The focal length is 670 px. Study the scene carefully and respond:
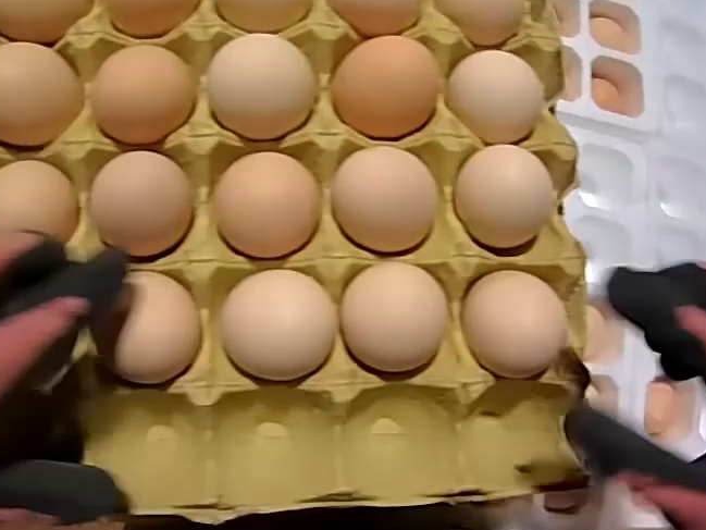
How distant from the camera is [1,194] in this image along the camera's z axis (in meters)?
0.231

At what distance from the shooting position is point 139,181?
0.247 meters

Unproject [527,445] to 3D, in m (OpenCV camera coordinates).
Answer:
(0.079, 0.080, 0.288)

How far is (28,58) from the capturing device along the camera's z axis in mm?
240

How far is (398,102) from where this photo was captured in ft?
0.877

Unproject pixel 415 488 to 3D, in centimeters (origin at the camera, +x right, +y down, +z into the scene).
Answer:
(2.5, 8.8, 25.5)

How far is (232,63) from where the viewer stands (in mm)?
253

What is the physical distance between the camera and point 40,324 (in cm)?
18.5

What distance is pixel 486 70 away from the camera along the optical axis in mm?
263

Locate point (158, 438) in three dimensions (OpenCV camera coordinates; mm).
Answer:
(-85, 75, 277)

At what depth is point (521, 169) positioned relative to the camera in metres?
0.263

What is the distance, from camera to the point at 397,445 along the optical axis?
0.936ft
